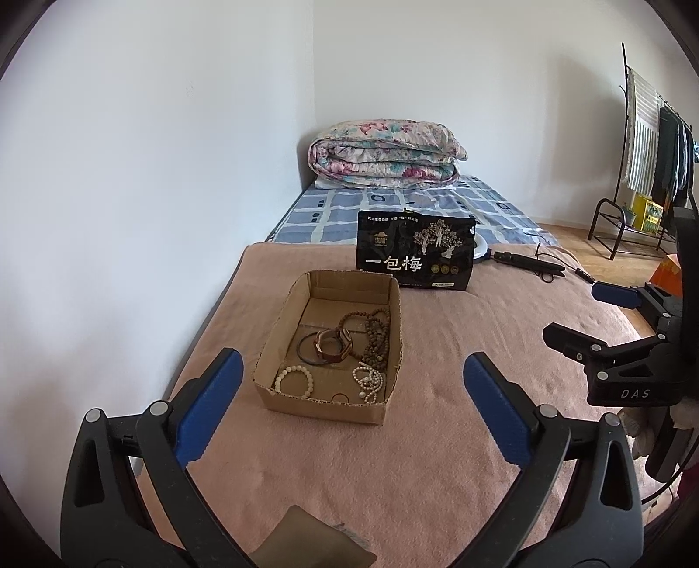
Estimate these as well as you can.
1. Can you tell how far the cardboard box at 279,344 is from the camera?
38.0 centimetres
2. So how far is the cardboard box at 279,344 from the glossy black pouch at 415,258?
30.4 centimetres
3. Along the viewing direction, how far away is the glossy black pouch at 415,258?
52.1 centimetres
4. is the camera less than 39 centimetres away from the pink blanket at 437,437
yes
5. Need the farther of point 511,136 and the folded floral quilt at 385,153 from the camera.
point 511,136
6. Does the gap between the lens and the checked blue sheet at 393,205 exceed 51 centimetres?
yes
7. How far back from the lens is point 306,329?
44.7 centimetres
